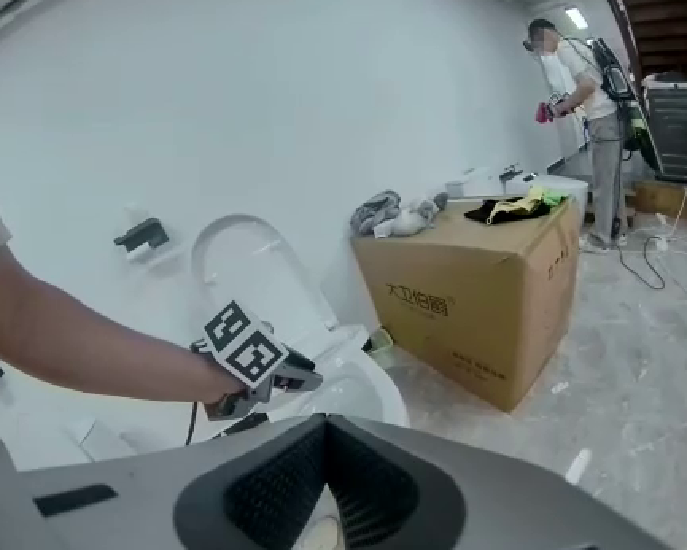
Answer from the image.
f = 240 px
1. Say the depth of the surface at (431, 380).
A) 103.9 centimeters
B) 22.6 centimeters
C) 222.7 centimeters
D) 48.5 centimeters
A) 103.9 centimeters
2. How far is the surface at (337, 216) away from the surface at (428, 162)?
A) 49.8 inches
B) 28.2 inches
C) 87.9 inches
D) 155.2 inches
B) 28.2 inches
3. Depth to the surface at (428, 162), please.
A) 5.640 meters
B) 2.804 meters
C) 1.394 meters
C) 1.394 meters
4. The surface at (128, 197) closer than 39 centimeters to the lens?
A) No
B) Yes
A) No
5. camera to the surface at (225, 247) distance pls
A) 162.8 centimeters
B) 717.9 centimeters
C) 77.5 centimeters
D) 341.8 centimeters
C) 77.5 centimeters
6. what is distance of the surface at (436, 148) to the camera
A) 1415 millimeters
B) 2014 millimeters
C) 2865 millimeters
A) 1415 millimeters
